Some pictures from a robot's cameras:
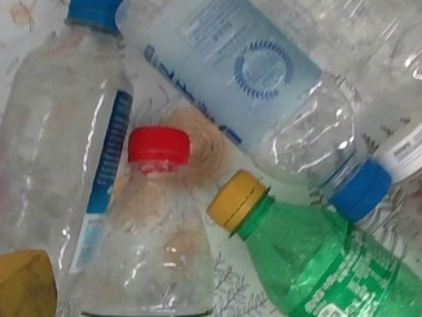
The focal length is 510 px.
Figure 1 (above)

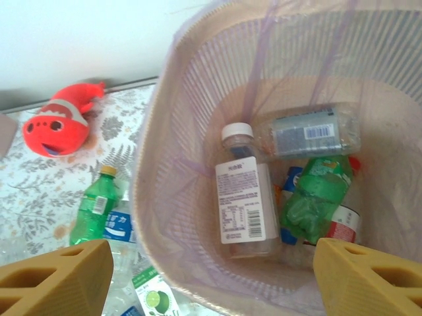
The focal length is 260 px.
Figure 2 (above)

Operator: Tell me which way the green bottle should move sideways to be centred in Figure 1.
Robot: left
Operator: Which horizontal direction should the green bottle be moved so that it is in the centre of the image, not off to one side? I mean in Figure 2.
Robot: left
